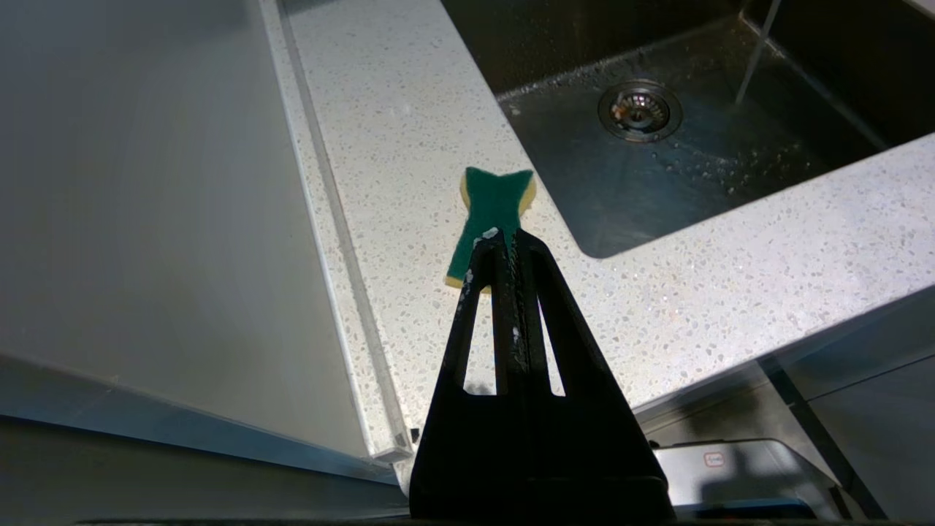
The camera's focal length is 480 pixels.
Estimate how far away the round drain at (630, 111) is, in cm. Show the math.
True size ~ 11.8 cm
Opposite edges: (598, 111), (681, 111)
Size in pixels = 681 - 598 = 83 px
Distance from the camera = focal length * true size / size in pixels = 480 * 11.8 / 83 = 68.2 cm
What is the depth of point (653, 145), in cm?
66.1
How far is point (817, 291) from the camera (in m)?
0.313
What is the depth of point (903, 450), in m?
0.819
